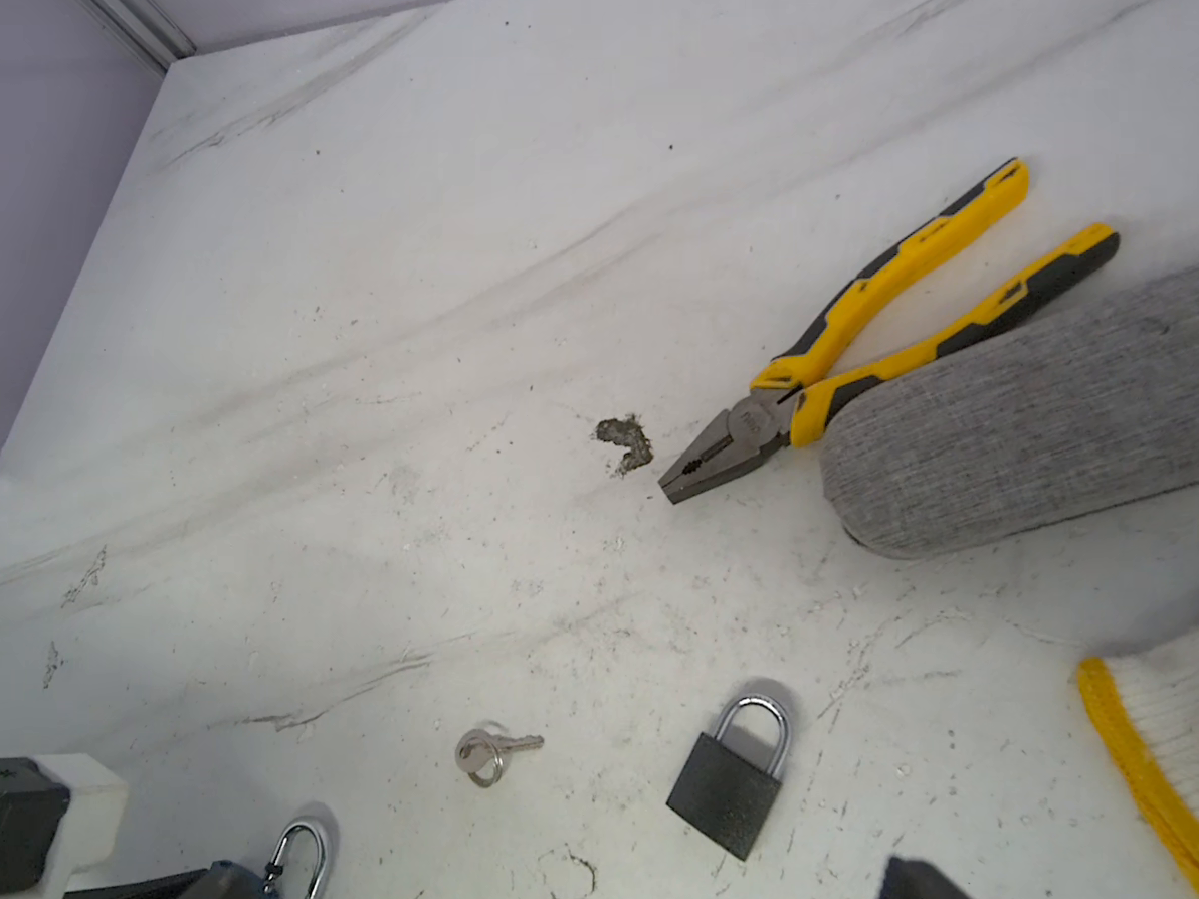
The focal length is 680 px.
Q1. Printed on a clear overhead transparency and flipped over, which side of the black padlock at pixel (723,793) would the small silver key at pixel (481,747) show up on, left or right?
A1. right

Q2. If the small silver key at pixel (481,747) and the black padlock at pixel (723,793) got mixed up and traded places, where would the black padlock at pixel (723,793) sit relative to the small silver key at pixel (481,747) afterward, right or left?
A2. left

